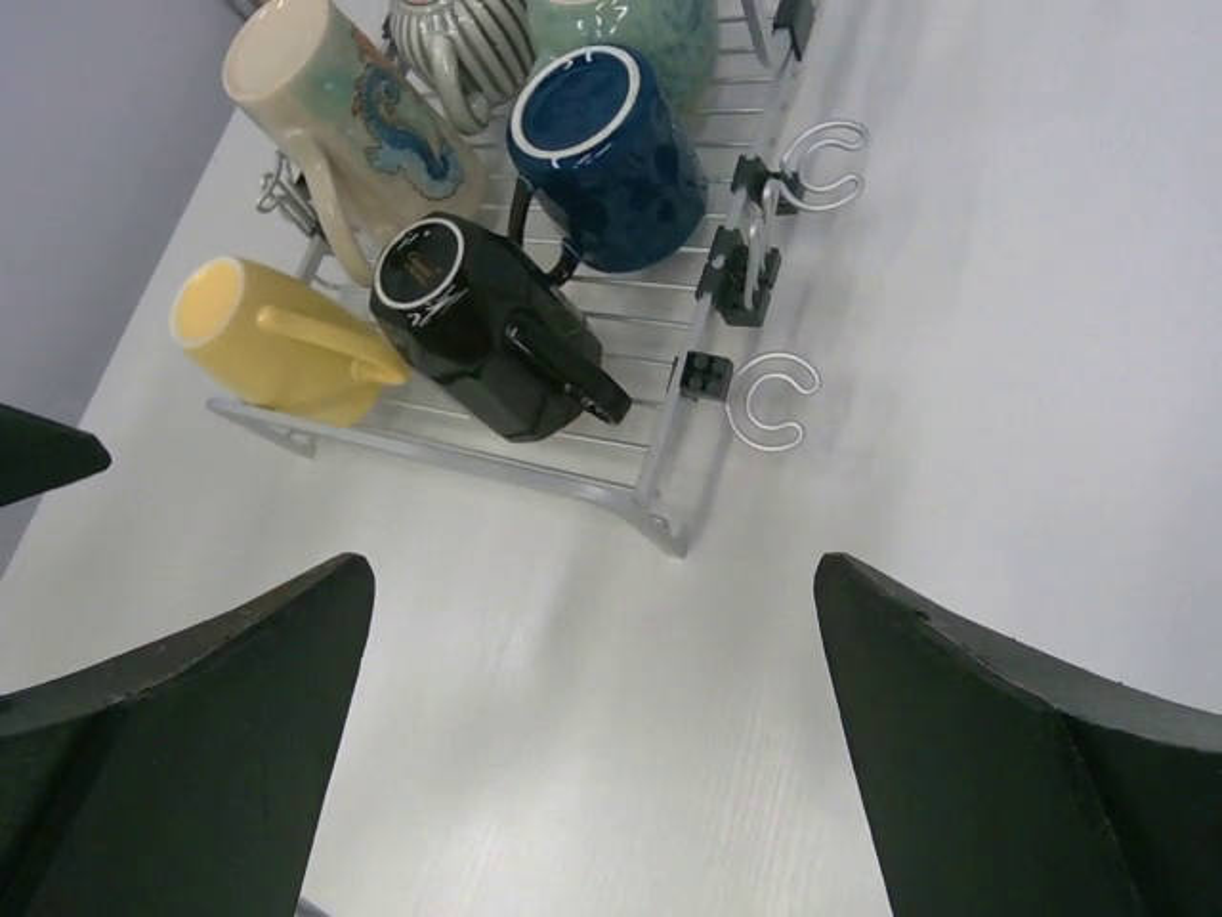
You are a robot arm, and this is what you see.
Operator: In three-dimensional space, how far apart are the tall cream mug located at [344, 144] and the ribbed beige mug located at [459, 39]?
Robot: 4.5 in
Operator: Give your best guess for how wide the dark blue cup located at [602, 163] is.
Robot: 3.7 in
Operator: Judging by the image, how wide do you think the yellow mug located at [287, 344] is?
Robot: 3.0 in
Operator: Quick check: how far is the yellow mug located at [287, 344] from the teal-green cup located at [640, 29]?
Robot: 9.9 in
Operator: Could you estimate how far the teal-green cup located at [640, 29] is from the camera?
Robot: 15.3 in
